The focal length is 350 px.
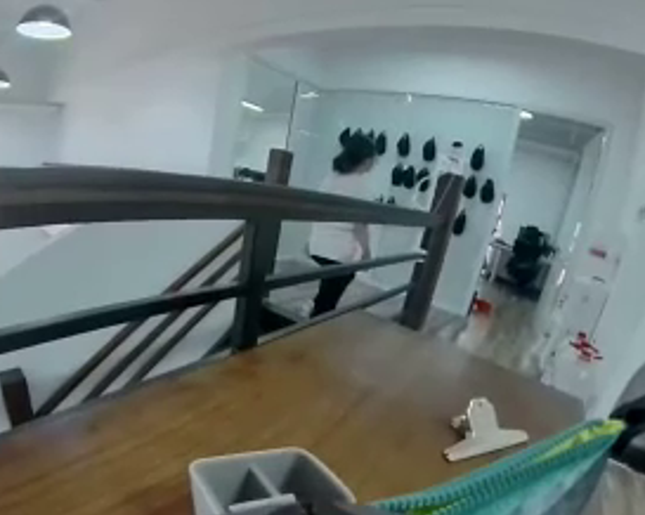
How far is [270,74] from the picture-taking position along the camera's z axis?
13.631 feet

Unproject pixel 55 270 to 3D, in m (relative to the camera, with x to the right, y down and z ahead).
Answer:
(-1.441, 0.018, 1.652)

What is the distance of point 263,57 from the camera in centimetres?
391.5

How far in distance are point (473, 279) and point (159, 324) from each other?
3202 mm

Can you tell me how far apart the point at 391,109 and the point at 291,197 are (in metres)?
3.874

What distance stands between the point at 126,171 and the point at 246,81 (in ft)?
11.668

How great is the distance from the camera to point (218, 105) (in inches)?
134.09

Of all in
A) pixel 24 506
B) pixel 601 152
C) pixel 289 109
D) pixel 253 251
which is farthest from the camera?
pixel 289 109

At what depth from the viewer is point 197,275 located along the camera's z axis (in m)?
2.449

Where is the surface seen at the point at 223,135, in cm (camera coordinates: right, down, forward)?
(-98.1, -125.3, 352.6)

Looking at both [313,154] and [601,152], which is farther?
[313,154]

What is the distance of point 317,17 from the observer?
2436 mm

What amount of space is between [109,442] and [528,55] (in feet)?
13.756

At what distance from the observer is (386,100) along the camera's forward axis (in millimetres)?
4253

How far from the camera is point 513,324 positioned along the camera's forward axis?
13.002ft

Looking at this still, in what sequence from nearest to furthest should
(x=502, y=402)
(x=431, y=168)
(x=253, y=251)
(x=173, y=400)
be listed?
(x=173, y=400), (x=502, y=402), (x=253, y=251), (x=431, y=168)

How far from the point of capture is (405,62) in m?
3.863

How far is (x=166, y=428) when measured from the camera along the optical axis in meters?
0.377

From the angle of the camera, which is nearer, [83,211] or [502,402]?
[83,211]

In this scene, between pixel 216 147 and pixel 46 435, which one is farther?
pixel 216 147

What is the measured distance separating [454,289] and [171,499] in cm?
400.5

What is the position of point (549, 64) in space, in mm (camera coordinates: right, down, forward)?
(2154, -1919, 3037)

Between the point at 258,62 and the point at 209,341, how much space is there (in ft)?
10.467
